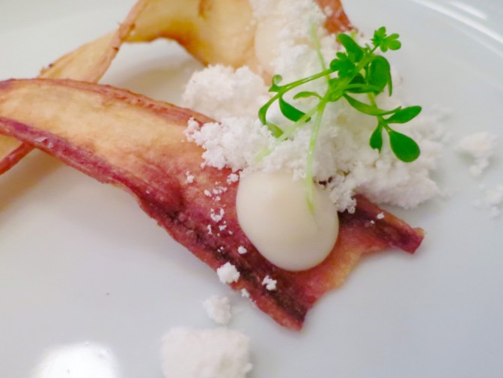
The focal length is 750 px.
Input: In this image, which is closer: the green stem located at (311, 154) or the curled vegetable chip located at (156, 14)?
Output: The green stem.
Input: How far off is point (485, 333) from whoever took this picture, in inches?
Output: About 4.7in.
Input: Does point (415, 81) lie farther from the camera than the green microgreen sprig?
Output: Yep.
Input: I'd like the distance from the camera to point (498, 168). Report lengths in inches.
Output: About 5.3in.
